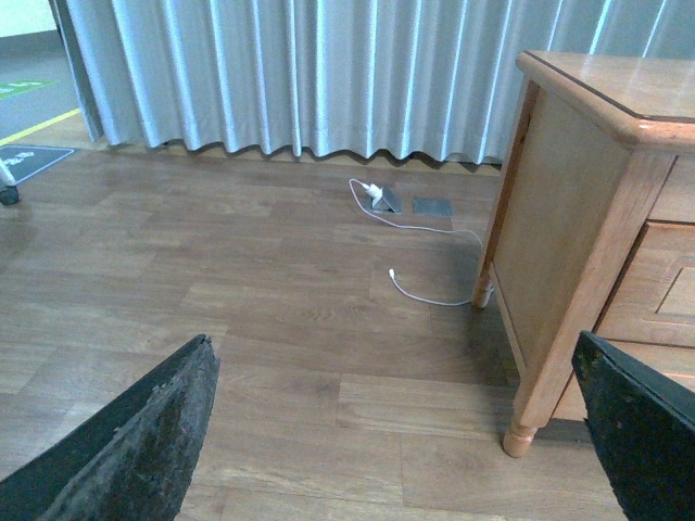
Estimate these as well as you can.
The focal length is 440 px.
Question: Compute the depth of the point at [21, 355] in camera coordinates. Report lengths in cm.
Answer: 83.0cm

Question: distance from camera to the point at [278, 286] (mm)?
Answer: 1040mm

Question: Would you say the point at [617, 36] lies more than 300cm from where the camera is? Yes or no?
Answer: no

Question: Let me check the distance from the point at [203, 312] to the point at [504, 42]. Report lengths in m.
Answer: 1.309m

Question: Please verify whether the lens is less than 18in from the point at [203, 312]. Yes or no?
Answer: no

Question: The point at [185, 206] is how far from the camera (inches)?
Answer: 53.8in

